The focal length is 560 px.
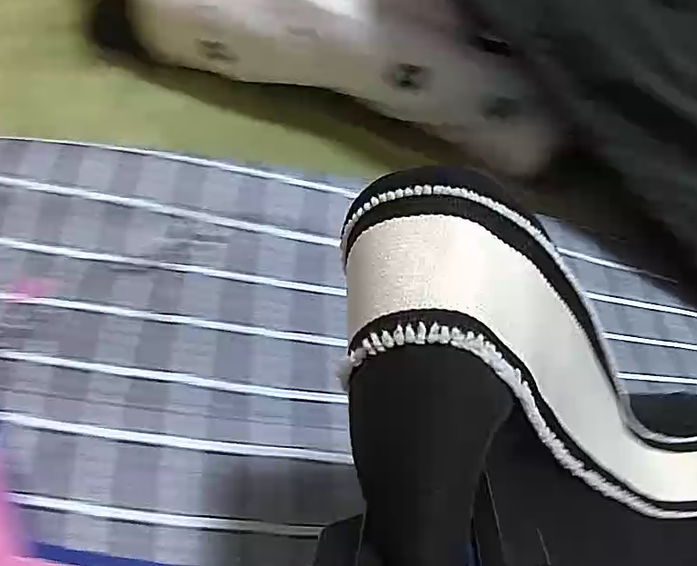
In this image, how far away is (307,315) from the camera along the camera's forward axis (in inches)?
13.06

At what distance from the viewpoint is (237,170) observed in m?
0.36

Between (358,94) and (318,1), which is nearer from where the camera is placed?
(318,1)

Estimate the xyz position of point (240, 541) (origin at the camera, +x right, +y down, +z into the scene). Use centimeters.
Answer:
(-5.1, 11.3, 22.7)

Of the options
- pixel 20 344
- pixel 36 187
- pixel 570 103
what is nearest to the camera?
pixel 20 344

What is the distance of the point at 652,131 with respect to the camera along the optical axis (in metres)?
0.41

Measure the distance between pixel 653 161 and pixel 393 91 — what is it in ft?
0.74

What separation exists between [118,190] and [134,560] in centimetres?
22.4

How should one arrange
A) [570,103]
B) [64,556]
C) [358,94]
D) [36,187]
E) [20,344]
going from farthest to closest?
[358,94]
[570,103]
[36,187]
[20,344]
[64,556]

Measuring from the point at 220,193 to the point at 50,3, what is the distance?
0.46m

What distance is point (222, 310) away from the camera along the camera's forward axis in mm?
317

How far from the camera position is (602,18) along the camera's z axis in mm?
378

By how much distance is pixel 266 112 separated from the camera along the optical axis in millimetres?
488

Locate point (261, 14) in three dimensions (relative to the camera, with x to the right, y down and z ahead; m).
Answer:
(-0.076, -0.217, 0.414)

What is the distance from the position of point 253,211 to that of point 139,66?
0.866 feet

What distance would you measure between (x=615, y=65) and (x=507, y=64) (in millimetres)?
102

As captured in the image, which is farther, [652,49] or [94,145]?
[652,49]

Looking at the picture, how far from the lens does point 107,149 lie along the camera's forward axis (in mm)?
341

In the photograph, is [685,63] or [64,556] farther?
[685,63]

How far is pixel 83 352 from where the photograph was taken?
0.895 ft

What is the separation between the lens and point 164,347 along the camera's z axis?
289 millimetres

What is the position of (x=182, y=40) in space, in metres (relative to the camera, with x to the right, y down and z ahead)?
(-0.153, -0.216, 0.453)

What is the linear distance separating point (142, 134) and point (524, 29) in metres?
0.31
